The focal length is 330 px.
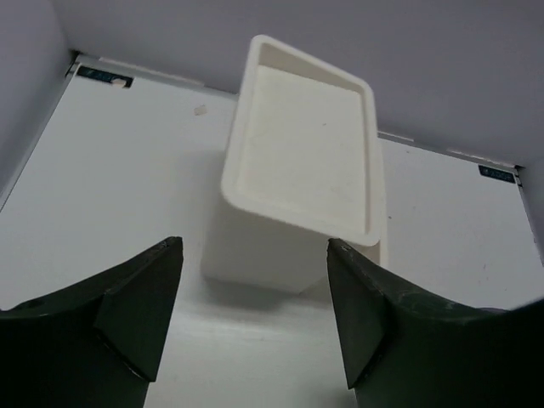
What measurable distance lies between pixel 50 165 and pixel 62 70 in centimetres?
24.0

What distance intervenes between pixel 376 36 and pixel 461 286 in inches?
20.66

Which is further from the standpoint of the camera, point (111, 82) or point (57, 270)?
point (111, 82)

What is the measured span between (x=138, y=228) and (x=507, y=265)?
2.569 feet

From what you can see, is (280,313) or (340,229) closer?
(340,229)

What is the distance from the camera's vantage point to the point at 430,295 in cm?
8.4

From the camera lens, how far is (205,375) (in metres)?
0.501

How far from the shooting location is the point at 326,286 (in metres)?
0.609

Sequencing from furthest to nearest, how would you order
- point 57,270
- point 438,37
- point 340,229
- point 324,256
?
point 438,37, point 57,270, point 324,256, point 340,229

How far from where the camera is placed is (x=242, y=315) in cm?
55.2

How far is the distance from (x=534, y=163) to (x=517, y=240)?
0.858ft

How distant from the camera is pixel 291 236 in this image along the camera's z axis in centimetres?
37.0

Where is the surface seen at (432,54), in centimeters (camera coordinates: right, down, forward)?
(32.4, -29.7, 64.3)

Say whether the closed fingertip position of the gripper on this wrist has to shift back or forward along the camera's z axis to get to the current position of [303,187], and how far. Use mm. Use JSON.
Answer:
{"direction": "forward", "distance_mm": 250}

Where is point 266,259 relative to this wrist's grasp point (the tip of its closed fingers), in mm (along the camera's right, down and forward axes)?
(6, 53, 298)

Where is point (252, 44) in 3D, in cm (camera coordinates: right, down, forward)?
(-1.7, -20.9, 42.7)

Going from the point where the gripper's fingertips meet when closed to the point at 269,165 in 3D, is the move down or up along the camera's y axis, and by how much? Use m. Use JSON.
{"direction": "up", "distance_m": 0.067}

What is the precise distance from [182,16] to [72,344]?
2.268 ft

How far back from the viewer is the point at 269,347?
1.774 ft

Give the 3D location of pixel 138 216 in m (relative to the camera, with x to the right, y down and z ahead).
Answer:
(-0.222, 0.016, 0.584)

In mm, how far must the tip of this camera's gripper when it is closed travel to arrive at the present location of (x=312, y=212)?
246

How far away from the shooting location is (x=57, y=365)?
6.3 cm

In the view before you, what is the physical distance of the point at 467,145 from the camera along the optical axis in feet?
2.831

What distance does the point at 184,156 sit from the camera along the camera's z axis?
66.0 centimetres

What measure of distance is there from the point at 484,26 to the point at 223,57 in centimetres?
49.0

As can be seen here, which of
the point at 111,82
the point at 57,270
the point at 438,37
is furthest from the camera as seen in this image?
the point at 111,82

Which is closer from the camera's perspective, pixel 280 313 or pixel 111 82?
pixel 280 313
